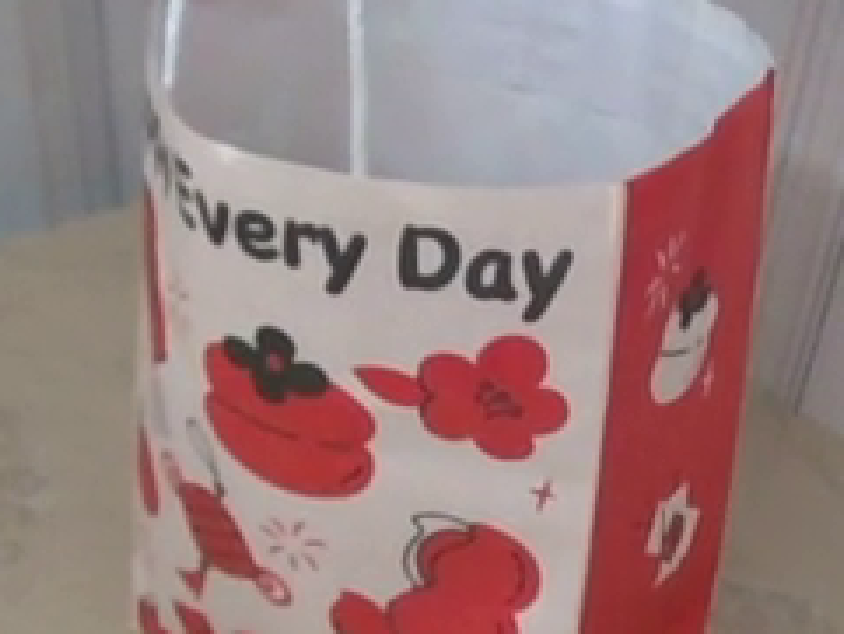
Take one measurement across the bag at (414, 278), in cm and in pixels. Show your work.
Actual span ≈ 17.7 cm
Endpoints: (148, 269), (749, 291)
Apparent span = √((749 - 148)² + (291 - 269)²) = 601 px
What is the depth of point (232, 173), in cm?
33.3
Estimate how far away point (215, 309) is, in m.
0.37
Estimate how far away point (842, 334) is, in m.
0.69
